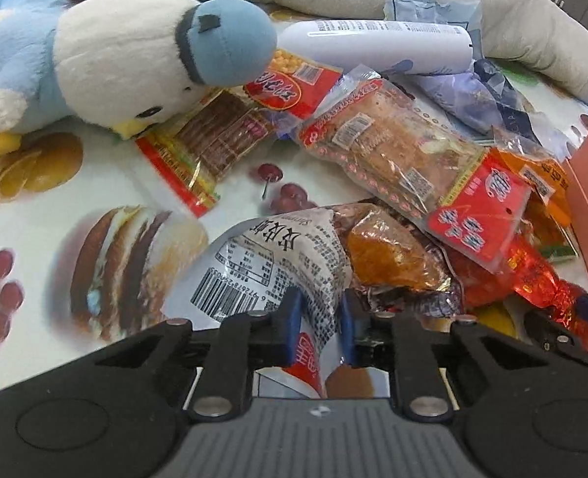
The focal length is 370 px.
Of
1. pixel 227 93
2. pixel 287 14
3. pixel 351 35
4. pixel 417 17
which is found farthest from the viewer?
pixel 287 14

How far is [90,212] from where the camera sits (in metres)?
0.217

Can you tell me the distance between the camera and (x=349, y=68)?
31.3 cm

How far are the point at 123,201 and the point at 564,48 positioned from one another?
0.704 meters

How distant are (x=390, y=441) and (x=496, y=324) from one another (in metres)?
0.208

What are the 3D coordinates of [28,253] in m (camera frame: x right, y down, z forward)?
(-0.169, 0.013, 0.189)

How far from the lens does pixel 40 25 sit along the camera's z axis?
0.175 metres

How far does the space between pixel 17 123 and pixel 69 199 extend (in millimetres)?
67

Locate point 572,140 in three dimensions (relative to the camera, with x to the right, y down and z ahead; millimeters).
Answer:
(397, -135, 402)

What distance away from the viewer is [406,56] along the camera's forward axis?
32.3cm

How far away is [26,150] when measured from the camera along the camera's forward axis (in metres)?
0.232

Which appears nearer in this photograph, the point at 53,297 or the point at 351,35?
the point at 53,297

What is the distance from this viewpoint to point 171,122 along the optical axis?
0.258 m

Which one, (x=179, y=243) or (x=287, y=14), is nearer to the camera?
(x=179, y=243)

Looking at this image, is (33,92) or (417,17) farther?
(417,17)

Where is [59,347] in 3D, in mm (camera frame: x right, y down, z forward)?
(-128, 61, 164)

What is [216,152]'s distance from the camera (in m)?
0.244

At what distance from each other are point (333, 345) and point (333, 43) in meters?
0.274

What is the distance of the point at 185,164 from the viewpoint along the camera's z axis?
24.7 centimetres

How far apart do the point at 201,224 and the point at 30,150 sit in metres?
0.166

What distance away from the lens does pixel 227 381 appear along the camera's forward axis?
0.234 feet

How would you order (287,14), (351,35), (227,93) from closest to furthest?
(227,93)
(351,35)
(287,14)

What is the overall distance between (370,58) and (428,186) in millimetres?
163
